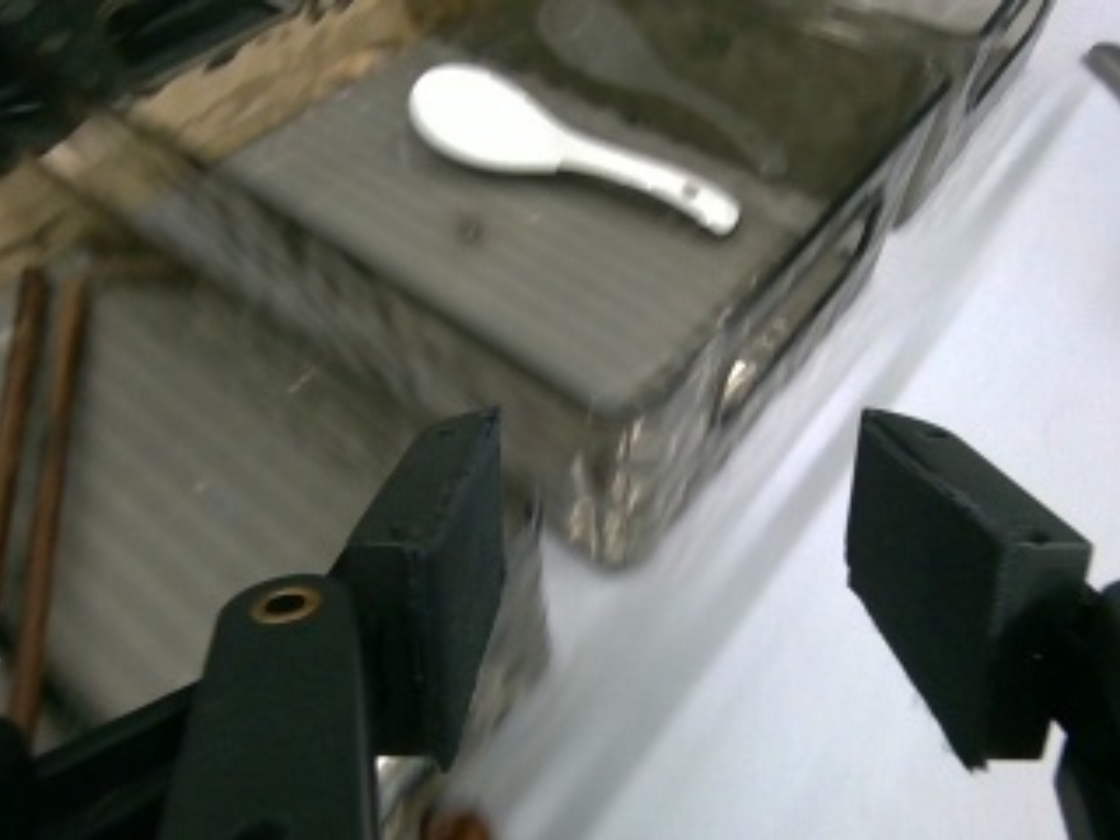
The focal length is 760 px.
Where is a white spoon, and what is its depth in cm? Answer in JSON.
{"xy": [561, 145], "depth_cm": 29.2}
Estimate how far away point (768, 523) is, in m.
0.218
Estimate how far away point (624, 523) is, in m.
0.186
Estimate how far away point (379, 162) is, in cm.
30.5
